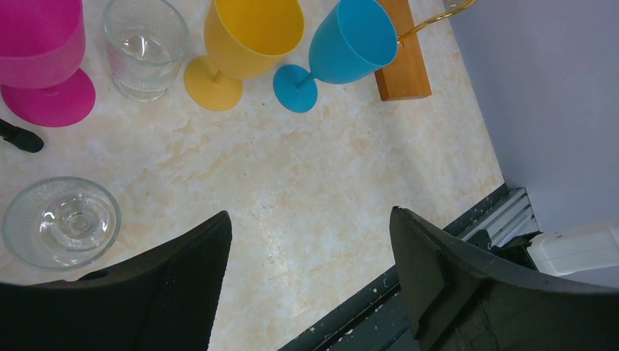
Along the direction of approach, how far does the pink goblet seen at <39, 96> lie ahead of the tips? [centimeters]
17.8 cm

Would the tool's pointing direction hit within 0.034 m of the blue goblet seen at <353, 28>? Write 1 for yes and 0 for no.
0

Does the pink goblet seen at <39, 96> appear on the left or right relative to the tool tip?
left

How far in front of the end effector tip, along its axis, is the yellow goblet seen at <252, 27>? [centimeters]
24.4 cm

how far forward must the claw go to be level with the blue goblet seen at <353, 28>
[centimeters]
29.7 cm

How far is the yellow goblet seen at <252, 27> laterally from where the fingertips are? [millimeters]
65 mm left

